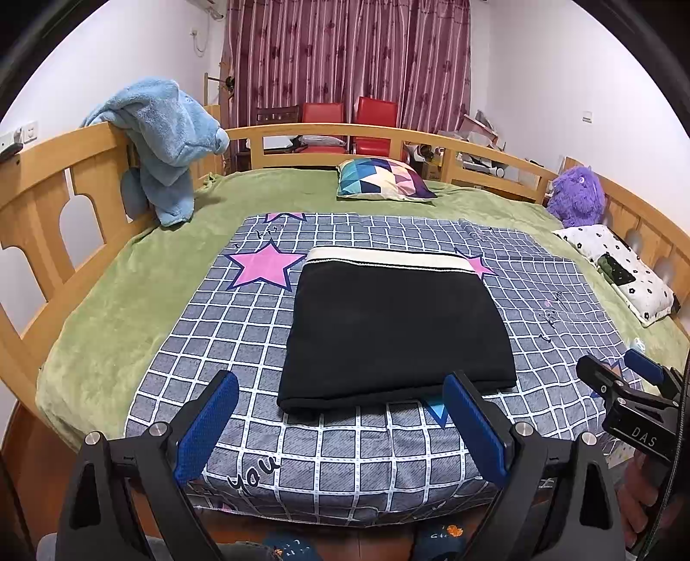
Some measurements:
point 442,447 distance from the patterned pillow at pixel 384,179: 34.8 inches
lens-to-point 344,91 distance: 73.1 inches
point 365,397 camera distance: 11.1 inches
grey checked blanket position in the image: 241,328
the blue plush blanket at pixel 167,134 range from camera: 19.6 inches
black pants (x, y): 397,328
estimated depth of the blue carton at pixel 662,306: not found
